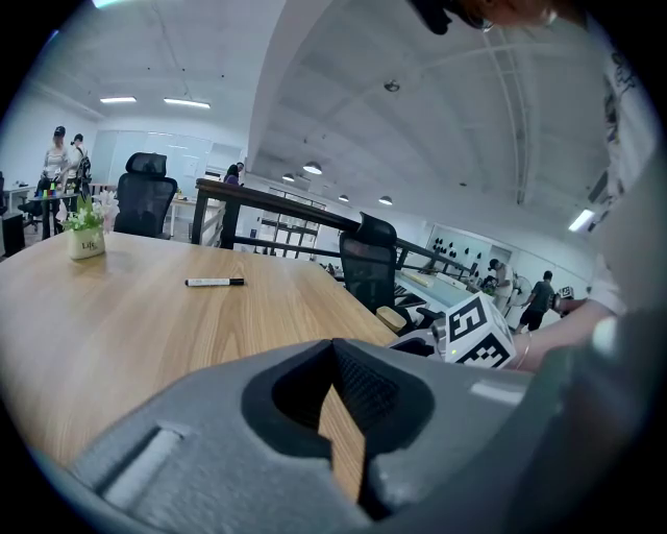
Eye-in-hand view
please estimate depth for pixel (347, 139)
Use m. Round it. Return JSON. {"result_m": 3.52}
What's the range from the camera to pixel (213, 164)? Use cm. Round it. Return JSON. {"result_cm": 327}
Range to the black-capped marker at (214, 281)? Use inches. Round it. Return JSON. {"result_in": 13}
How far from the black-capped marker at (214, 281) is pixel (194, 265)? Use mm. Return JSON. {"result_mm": 132}
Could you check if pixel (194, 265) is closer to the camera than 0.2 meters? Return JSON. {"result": false}
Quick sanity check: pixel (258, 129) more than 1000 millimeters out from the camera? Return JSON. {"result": true}
